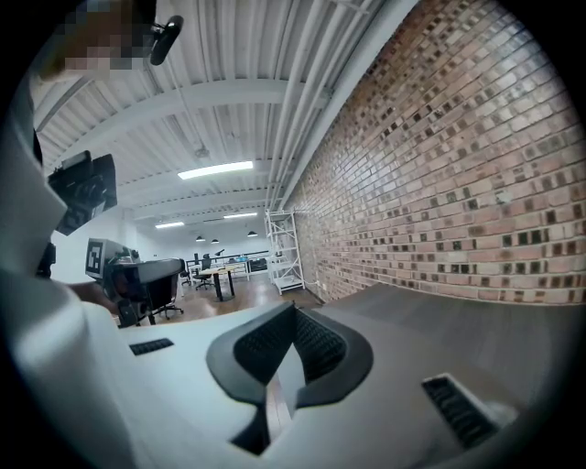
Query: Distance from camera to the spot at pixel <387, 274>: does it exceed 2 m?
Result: No
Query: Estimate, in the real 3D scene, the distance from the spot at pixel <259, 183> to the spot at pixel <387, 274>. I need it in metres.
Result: About 3.948 m
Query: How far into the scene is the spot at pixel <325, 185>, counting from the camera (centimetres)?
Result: About 172.5 cm
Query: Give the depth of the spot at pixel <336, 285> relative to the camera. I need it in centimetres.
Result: About 175.7 cm
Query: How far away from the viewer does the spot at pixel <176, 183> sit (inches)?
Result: About 110.2 in
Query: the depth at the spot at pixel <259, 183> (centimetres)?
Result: About 397.3 cm
